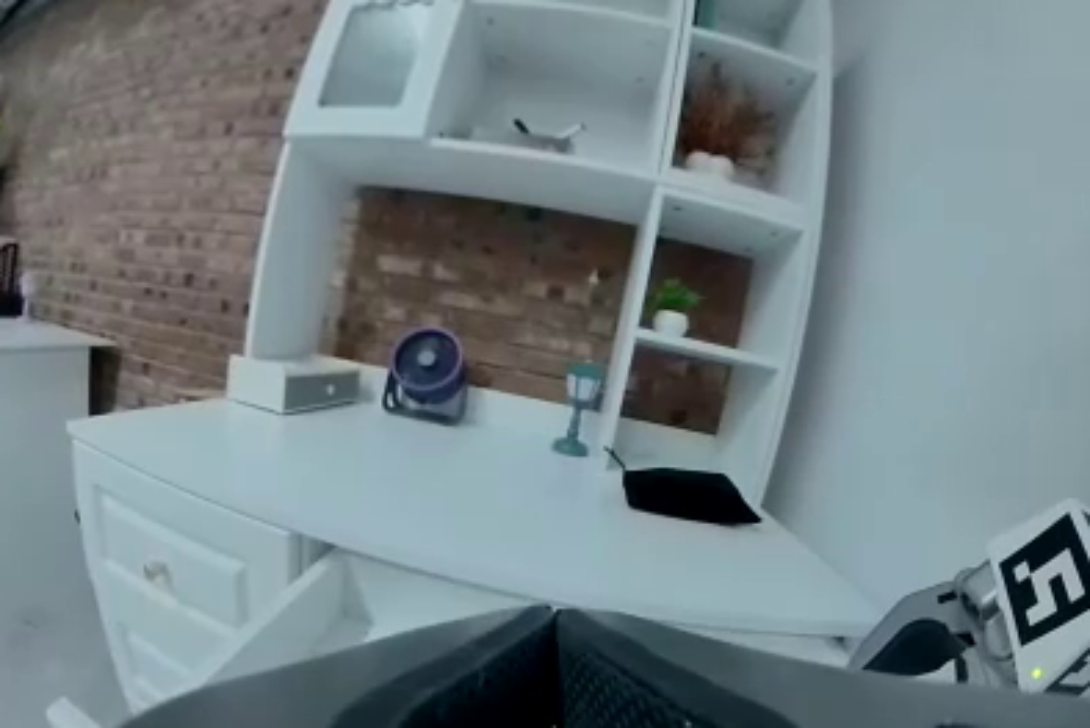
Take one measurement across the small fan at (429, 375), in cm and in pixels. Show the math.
Physical span ≈ 15.9 cm
Opposite edges: (388, 375), (466, 375)
Span in the image = 466 - 388 = 78 px
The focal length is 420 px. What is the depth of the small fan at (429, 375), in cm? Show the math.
Depth = focal length · physical span / span in the image = 420 · 15.9 / 78 = 85.6 cm
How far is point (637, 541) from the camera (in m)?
0.48
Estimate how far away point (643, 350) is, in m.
0.97
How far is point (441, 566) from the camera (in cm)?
35.5
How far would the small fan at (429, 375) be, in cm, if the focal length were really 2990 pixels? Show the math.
Depth = focal length · physical span / span in the image = 2990 · 15.9 / 78 = 609.5 cm
